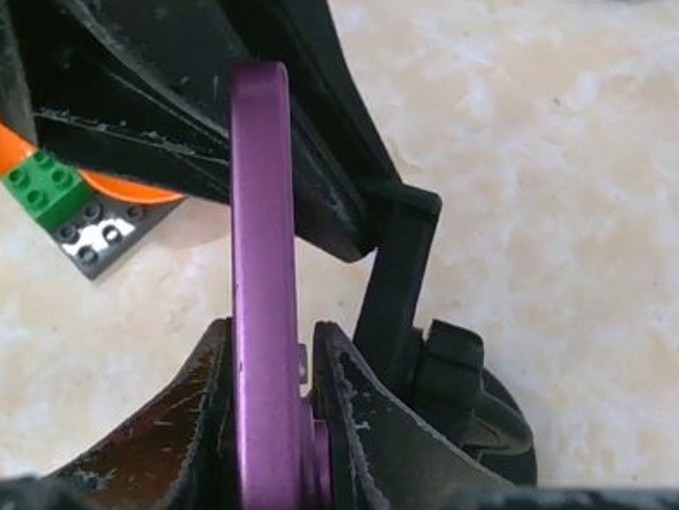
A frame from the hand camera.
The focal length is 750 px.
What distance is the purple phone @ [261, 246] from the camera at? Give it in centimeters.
It's about 9.1 cm away.
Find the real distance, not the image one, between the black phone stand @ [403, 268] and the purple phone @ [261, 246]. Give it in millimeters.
roughly 73 mm
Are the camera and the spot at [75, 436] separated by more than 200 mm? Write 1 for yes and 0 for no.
1
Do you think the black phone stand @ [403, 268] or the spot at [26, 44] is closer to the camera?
It's the spot at [26, 44].
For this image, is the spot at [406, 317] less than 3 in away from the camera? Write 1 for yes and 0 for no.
0
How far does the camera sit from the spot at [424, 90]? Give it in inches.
Looks like 16.3 in.
